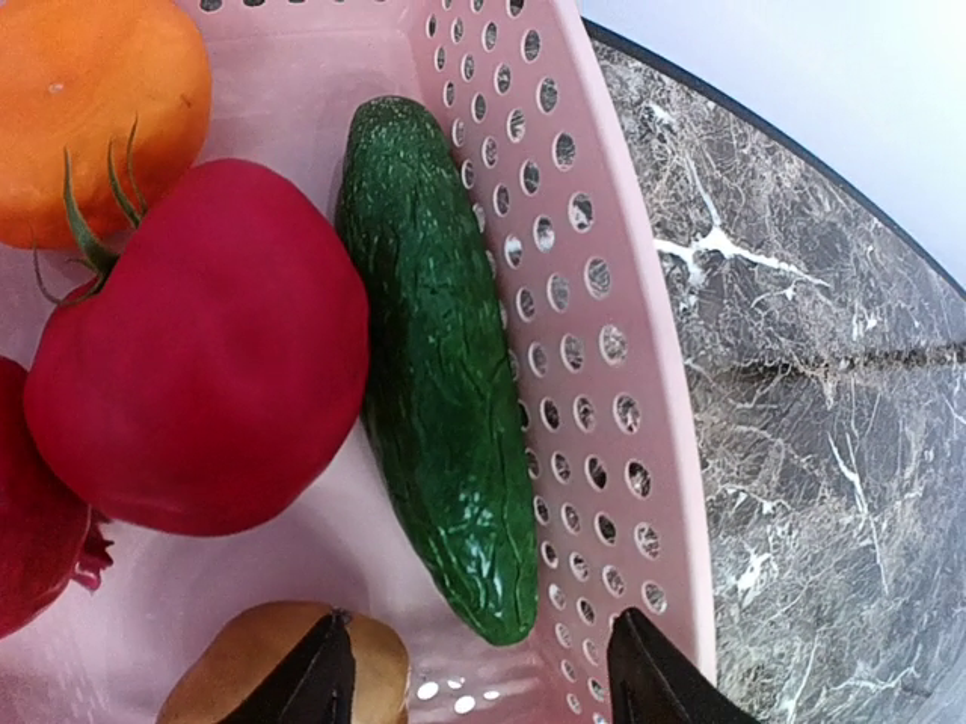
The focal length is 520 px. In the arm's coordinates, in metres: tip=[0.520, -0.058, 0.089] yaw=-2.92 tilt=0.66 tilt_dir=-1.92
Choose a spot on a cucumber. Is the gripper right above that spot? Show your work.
Cucumber: pixel (441, 414)
Spot straight below the gripper: (397, 558)
Gap right in the picture ≈ 0.001 m
Gap up in the picture ≈ 0.045 m
Picture right, in the arm's axes = (cos(yaw), sin(yaw)) = (cos(-2.92), sin(-2.92)) = (-0.976, -0.220)
Picture up, in the arm's axes = (-sin(yaw), cos(yaw)) = (0.220, -0.976)
Move = gap right × picture right + gap up × picture up = 0.001 × (-0.976, -0.220) + 0.045 × (0.220, -0.976) = (0.009, -0.044) m
New position = tip + move = (0.520, -0.058) + (0.009, -0.044) = (0.529, -0.102) m
Distance to move = √(0.009² + (-0.044)²) = 0.045 m
Lined up (within 0.02 m)? 0.045 ≥ 0.02, so no
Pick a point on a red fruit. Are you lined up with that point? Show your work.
Red fruit: pixel (52, 542)
Spot straight below the gripper: (397, 558)
Gap right in the picture ≈ -0.089 m
Gap up in the picture ≈ 0.016 m
Picture right, in the arm's axes = (cos(yaw), sin(yaw)) = (cos(-2.92), sin(-2.92)) = (-0.976, -0.220)
Picture up, in the arm's axes = (-sin(yaw), cos(yaw)) = (0.220, -0.976)
Move = gap right × picture right + gap up × picture up = -0.089 × (-0.976, -0.220) + 0.016 × (0.220, -0.976) = (0.090, 0.004) m
New position = tip + move = (0.520, -0.058) + (0.090, 0.004) = (0.610, -0.054) m
Distance to move = √(0.090² + 0.004²) = 0.090 m
Lined up (within 0.02 m)? 0.090 ≥ 0.02, so no
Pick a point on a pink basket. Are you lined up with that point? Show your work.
Pink basket: pixel (504, 71)
Spot straight below the gripper: (397, 558)
Gap right in the picture ≈ 0.013 m
Gap up in the picture ≈ 0.133 m
Picture right, in the arm's axes = (cos(yaw), sin(yaw)) = (cos(-2.92), sin(-2.92)) = (-0.976, -0.220)
Picture up, in the arm's axes = (-sin(yaw), cos(yaw)) = (0.220, -0.976)
Move = gap right × picture right + gap up × picture up = 0.013 × (-0.976, -0.220) + 0.133 × (0.220, -0.976) = (0.017, -0.133) m
New position = tip + move = (0.520, -0.058) + (0.017, -0.133) = (0.537, -0.191) m
Distance to move = √(0.017² + (-0.133)²) = 0.134 m
Lined up (within 0.02 m)? 0.134 ≥ 0.02, so no
